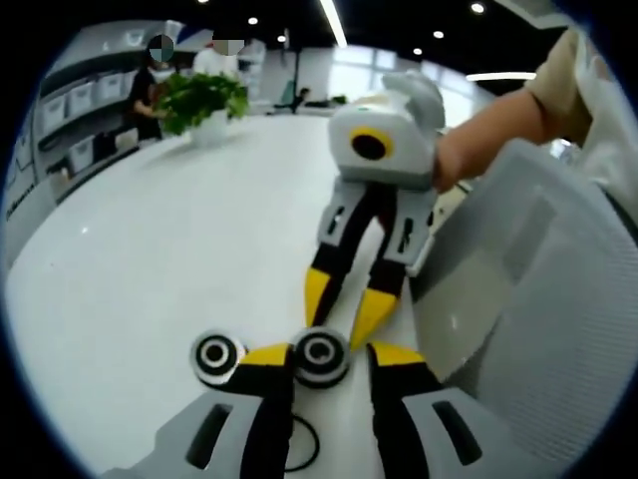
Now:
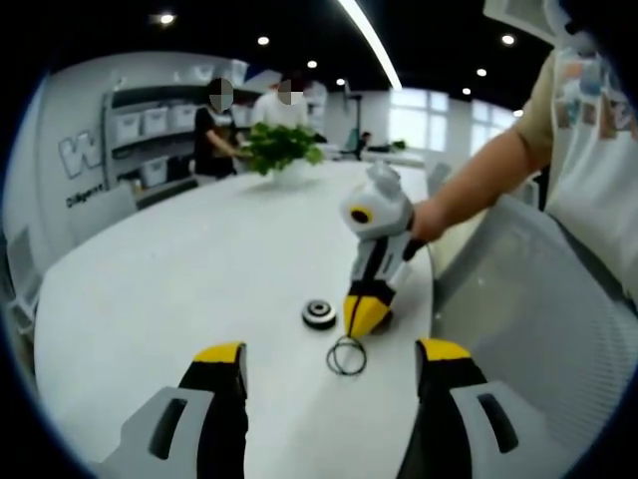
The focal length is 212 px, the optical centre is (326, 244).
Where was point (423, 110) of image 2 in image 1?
[367, 67]
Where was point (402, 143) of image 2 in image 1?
[342, 98]
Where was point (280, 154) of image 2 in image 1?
[197, 106]
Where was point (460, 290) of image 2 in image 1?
[451, 281]
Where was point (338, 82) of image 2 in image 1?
[279, 39]
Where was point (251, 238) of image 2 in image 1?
[146, 218]
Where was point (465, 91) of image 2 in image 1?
[416, 51]
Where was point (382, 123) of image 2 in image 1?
[322, 79]
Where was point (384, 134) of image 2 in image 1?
[323, 89]
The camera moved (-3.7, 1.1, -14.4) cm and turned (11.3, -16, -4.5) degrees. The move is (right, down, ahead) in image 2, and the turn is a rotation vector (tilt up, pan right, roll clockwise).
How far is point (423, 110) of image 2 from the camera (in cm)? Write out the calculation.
Match in image 1: (367, 67)
Lens distortion: too large to triangulate
Estimated depth ~ 374.6 cm
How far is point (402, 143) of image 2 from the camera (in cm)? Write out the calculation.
Match in image 1: (342, 98)
Lens distortion: too large to triangulate
Estimated depth ~ 362.8 cm
